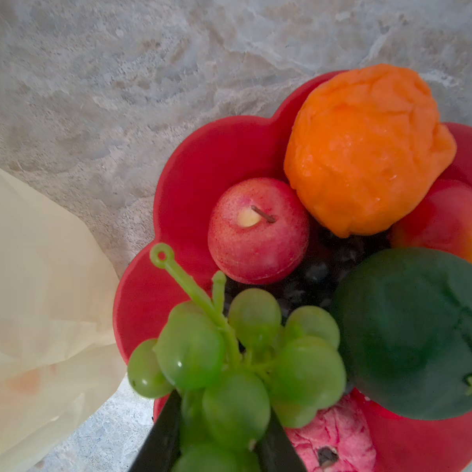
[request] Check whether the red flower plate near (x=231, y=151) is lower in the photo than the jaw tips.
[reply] no
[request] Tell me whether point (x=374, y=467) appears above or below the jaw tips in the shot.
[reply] below
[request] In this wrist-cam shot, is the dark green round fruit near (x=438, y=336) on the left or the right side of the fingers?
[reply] right
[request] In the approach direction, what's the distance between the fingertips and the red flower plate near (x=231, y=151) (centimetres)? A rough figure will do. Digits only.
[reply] 10
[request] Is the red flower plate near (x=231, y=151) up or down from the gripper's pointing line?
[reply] up
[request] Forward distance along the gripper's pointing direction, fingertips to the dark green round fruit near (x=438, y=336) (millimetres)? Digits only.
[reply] 13
